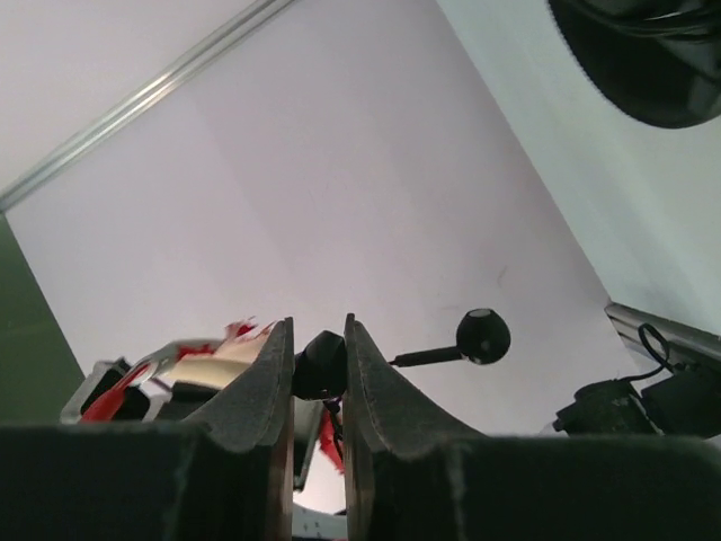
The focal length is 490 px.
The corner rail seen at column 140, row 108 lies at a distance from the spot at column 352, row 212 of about 44.8 cm.
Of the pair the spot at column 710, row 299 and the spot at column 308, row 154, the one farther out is the spot at column 308, row 154.
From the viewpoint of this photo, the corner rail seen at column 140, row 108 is 88.3 cm away.
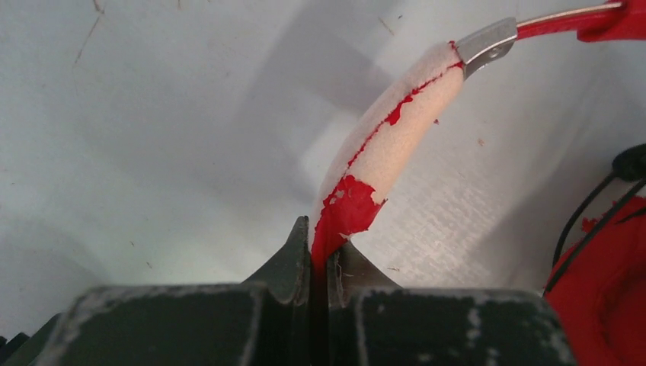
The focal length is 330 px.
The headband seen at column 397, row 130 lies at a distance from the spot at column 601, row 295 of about 12.1 cm.
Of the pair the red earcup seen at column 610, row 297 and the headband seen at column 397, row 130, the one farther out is the red earcup.
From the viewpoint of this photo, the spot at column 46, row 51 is 14.5 cm away.
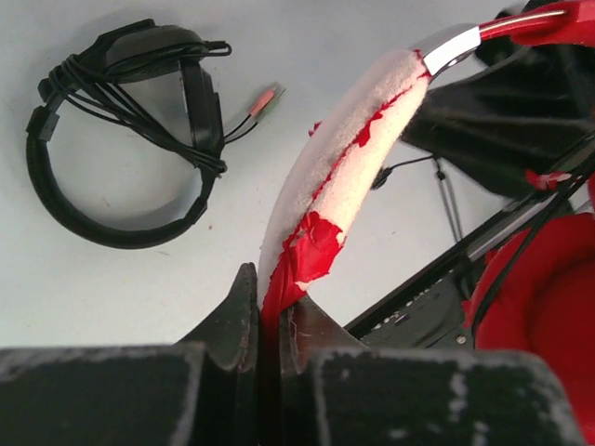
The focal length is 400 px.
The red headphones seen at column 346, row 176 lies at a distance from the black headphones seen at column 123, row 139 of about 32.8 cm.
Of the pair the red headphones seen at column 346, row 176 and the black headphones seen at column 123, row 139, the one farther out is the black headphones.
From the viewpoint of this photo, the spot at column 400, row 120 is 9.3 cm away.
